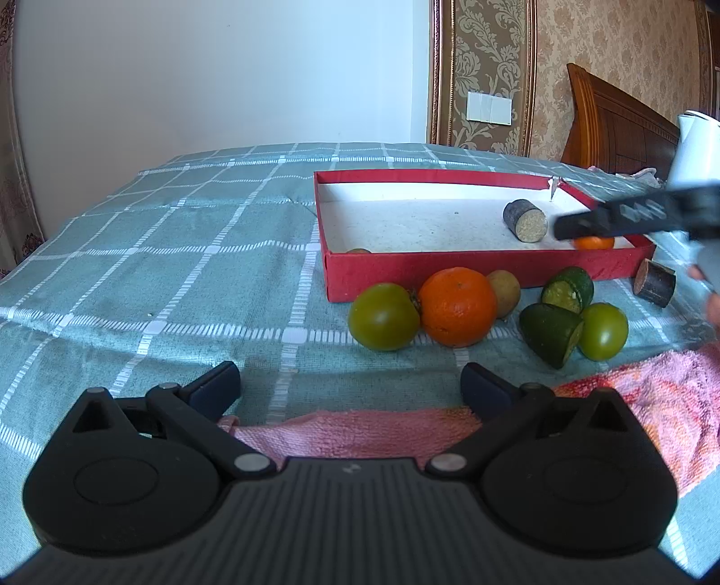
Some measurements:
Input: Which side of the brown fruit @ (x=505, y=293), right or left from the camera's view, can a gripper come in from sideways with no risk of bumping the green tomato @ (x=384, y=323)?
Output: right
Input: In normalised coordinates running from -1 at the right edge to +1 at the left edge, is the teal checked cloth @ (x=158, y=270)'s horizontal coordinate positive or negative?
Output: positive
